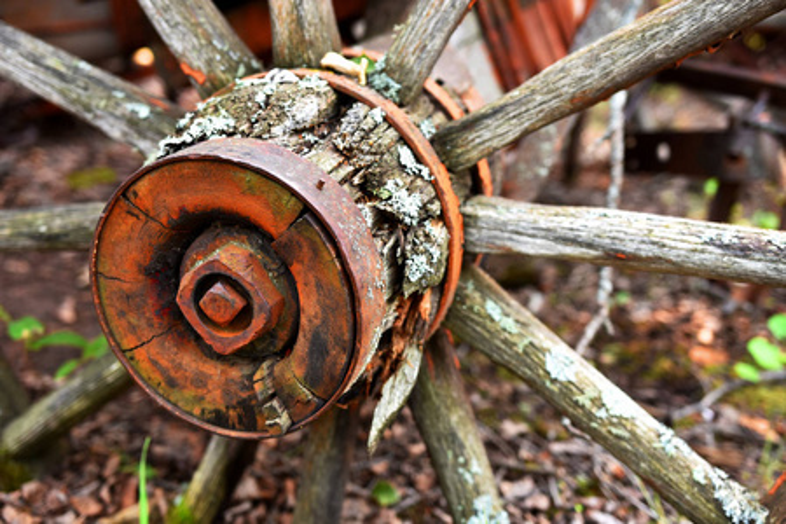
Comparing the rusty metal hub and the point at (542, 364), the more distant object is the point at (542, 364).
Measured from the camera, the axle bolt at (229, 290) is 44.2cm away.
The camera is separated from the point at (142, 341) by 48.6cm.
